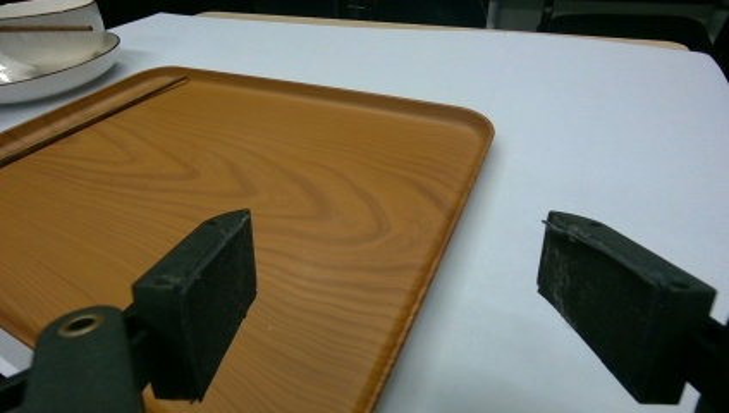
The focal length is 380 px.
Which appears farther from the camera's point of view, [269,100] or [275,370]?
[269,100]

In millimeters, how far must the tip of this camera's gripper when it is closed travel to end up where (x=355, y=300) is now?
78

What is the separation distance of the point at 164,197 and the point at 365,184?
134mm

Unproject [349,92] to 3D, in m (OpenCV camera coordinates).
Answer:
(-0.012, -0.102, 0.333)

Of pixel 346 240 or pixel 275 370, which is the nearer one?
pixel 275 370

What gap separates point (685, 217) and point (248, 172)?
0.894 ft

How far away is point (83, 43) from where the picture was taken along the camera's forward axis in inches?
16.31

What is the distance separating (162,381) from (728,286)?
0.772ft

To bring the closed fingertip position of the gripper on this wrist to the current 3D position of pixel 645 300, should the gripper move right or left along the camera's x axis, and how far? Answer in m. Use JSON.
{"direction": "right", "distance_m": 0.042}

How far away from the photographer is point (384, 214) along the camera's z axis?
8.81 inches

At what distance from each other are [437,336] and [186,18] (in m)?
0.68

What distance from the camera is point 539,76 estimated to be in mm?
369

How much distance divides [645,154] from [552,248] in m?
0.23

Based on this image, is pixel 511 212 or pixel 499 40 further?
pixel 499 40

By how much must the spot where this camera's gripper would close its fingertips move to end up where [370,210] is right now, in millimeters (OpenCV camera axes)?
(-5, -4, 115)

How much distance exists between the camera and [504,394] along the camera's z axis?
14.5cm

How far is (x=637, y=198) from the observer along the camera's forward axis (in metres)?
0.23

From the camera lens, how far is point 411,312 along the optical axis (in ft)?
0.53

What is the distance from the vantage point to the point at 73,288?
193 millimetres

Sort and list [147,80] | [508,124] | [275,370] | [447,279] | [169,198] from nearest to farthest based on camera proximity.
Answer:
[275,370], [447,279], [169,198], [508,124], [147,80]

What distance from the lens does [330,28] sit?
532 millimetres

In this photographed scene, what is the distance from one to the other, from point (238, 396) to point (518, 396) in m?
0.11

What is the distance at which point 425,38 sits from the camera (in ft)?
1.56

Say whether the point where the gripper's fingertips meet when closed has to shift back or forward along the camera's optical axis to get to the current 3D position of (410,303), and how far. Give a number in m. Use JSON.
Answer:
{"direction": "forward", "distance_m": 0.064}

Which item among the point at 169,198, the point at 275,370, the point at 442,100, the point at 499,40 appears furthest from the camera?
the point at 499,40

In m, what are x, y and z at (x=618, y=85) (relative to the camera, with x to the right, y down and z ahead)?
(0.237, -0.113, 0.346)

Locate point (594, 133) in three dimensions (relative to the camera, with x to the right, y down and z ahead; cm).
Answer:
(17.6, -5.6, 28.5)
